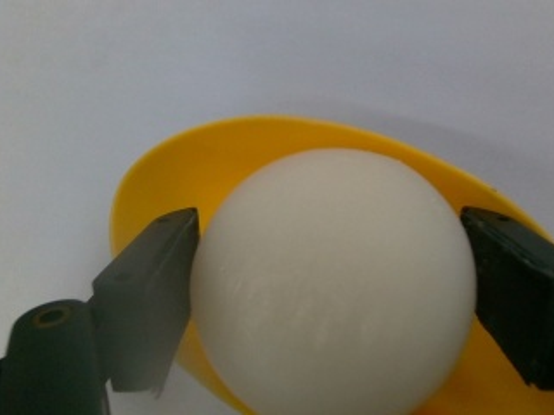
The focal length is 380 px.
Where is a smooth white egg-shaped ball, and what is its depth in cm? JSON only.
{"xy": [333, 274], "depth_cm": 7.1}
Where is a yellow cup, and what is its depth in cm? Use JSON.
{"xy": [189, 172], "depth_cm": 11.8}
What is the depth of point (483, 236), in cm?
8.3
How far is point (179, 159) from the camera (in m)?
0.11
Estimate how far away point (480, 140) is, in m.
0.15
